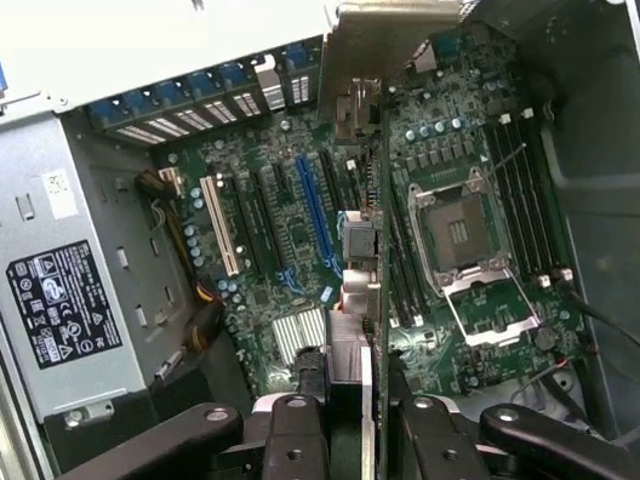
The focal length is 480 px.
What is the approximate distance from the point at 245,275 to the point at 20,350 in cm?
18.2

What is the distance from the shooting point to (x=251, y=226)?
412 mm

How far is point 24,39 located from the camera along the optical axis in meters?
0.416

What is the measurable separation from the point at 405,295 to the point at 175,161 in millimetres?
229

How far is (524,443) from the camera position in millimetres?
95

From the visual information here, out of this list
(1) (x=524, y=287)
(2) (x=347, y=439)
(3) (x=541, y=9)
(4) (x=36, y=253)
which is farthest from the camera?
(1) (x=524, y=287)

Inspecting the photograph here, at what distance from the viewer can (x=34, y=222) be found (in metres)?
0.266

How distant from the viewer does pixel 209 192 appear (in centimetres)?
39.6

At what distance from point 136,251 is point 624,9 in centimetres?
33.2

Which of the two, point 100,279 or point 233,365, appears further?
point 233,365

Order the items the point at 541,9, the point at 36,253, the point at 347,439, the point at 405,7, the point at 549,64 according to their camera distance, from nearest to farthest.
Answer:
1. the point at 405,7
2. the point at 347,439
3. the point at 36,253
4. the point at 541,9
5. the point at 549,64

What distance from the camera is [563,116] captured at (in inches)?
14.87

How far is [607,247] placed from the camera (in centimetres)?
36.6

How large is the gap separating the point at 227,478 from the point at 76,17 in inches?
17.57

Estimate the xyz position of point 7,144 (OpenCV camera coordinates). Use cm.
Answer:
(-17.3, -5.3, 26.2)

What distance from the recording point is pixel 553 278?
1.340 feet

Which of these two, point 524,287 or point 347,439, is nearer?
point 347,439

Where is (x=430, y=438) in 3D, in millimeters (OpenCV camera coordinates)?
(22, 39, 94)

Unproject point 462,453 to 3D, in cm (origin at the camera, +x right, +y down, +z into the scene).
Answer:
(2.6, 3.9, 8.7)

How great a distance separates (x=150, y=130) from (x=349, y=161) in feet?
0.514

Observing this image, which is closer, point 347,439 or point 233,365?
point 347,439

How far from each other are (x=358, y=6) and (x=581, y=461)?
3.76 inches

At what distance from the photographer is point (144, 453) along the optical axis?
0.288 feet
